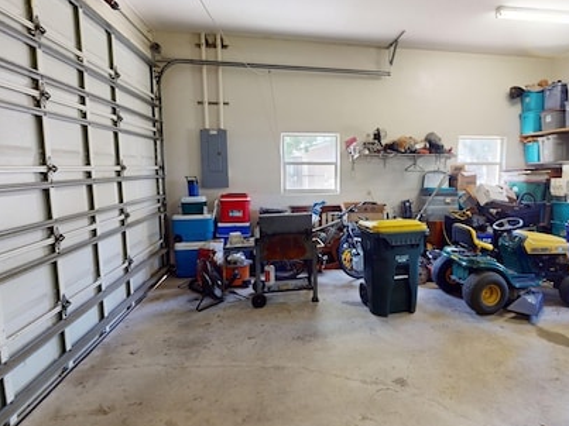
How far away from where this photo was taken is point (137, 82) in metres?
4.40

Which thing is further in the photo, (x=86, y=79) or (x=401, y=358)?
(x=86, y=79)

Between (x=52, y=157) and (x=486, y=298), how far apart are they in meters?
3.97

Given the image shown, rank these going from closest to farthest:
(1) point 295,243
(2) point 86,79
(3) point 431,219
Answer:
1. (2) point 86,79
2. (1) point 295,243
3. (3) point 431,219

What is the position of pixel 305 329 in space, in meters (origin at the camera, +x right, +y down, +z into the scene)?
(0.23, 1.09, 3.19)

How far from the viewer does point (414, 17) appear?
4.05 metres

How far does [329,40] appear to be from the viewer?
497 centimetres

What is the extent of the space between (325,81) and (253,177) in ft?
6.21

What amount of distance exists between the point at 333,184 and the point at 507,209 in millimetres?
2759

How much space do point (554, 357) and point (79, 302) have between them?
384 centimetres

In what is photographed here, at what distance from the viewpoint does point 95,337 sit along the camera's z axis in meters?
3.17

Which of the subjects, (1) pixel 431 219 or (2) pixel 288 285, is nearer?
(2) pixel 288 285

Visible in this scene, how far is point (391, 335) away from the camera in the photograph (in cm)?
296

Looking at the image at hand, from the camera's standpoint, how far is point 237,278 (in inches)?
170

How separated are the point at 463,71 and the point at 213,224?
4.80 m

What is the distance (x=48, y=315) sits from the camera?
261 cm

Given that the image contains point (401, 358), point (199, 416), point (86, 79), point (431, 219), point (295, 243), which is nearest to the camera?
point (199, 416)

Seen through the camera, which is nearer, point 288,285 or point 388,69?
point 288,285

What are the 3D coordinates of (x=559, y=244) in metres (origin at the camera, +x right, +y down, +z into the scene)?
(2.96, 0.34, 3.18)

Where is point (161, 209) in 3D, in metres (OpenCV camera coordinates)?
(-1.68, -0.06, 5.14)

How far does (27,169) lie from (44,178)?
0.22 m

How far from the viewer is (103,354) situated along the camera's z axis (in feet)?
9.85

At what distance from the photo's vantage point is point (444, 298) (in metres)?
3.70
